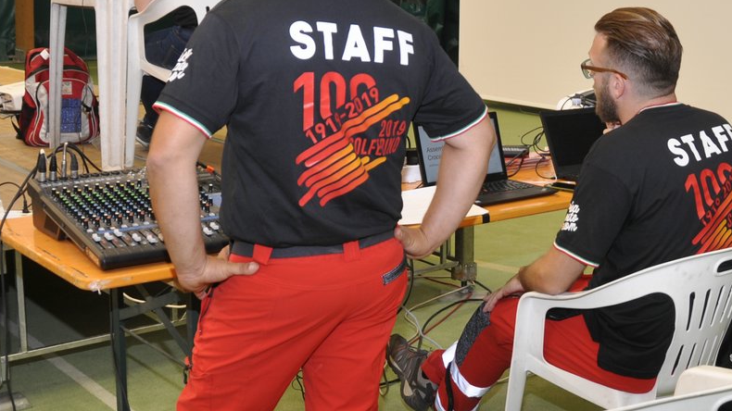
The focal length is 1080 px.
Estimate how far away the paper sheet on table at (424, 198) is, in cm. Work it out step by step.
Endpoints: (401, 213), (488, 210)
Physical size ≈ 24.0 cm
Apparent size = √((488 - 401)² + (213 - 210)²) = 87 px
Distance from the camera = focal length × physical size / apparent size = 1080 × 24.0 / 87 = 297.9 cm
